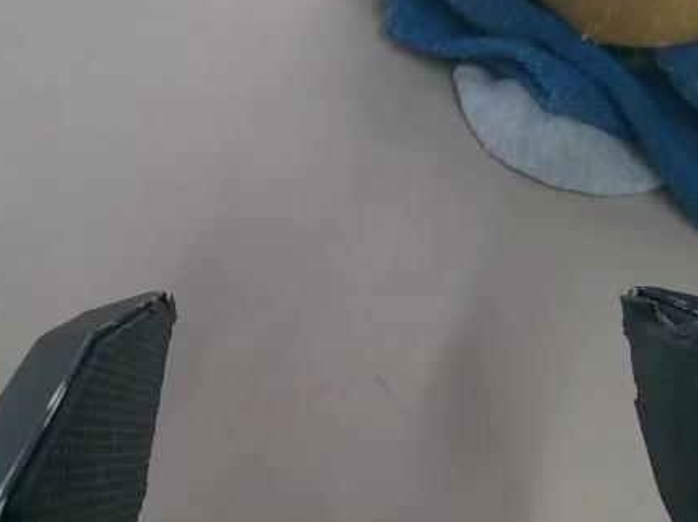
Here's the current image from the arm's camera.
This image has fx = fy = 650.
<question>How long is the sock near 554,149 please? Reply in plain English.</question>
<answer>0.067 meters.</answer>
